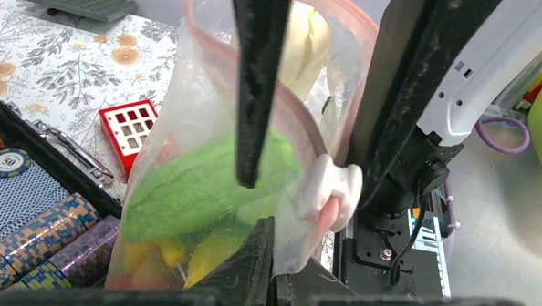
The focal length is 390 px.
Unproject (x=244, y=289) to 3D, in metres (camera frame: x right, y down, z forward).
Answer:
(-0.005, 0.028, 0.080)

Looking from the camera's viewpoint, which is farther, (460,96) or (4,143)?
(4,143)

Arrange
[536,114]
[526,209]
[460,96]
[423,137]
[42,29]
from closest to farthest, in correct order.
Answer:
[460,96] < [423,137] < [526,209] < [42,29] < [536,114]

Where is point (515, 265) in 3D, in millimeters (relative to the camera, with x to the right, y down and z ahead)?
(319, 146, 490)

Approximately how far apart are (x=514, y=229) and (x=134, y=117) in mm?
529

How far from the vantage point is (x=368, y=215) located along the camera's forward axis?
481 millimetres

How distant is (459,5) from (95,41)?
0.644 metres

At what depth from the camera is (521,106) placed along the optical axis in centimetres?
72.8

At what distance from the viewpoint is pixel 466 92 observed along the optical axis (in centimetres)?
35.6

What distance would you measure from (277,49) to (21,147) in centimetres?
45.2

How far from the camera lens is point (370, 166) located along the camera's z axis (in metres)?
0.091

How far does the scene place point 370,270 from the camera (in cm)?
44.1

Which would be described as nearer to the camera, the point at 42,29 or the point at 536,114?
the point at 42,29

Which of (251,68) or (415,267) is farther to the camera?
(415,267)

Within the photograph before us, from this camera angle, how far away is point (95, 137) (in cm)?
49.5

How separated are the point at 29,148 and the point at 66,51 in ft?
0.707

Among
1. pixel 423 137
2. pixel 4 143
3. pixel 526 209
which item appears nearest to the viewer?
pixel 423 137

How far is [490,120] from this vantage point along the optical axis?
26.86 inches

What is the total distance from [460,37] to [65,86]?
0.569 m

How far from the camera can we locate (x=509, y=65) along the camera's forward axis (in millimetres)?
332

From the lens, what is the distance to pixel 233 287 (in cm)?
8.1

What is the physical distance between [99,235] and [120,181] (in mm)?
107

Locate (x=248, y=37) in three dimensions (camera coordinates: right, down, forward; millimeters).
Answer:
(-4, -22, 76)
